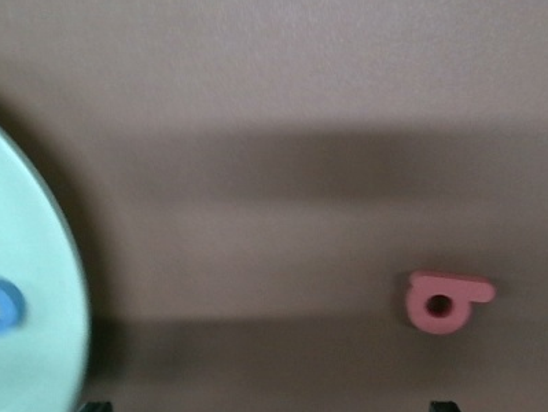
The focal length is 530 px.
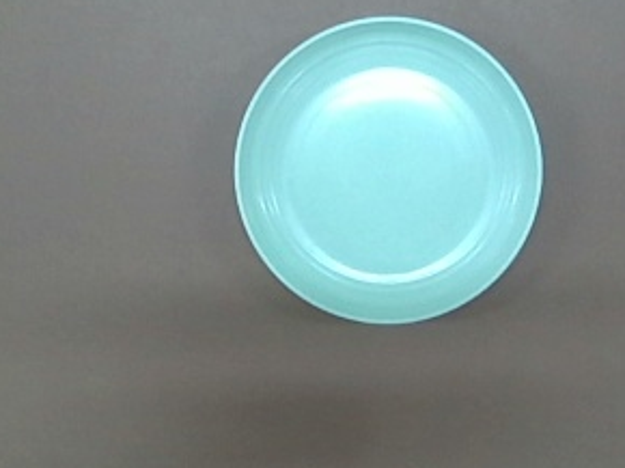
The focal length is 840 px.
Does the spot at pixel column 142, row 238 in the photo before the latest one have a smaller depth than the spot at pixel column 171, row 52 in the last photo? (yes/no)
Yes

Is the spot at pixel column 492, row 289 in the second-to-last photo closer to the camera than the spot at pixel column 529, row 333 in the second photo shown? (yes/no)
Yes

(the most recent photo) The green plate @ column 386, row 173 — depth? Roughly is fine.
556 mm

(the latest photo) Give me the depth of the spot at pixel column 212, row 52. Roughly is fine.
557 mm

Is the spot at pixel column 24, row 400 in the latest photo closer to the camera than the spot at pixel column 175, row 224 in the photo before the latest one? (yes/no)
No

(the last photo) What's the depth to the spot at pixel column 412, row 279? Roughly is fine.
560 mm

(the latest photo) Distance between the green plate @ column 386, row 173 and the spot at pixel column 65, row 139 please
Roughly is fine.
218 mm

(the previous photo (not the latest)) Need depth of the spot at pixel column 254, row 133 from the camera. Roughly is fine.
210 mm

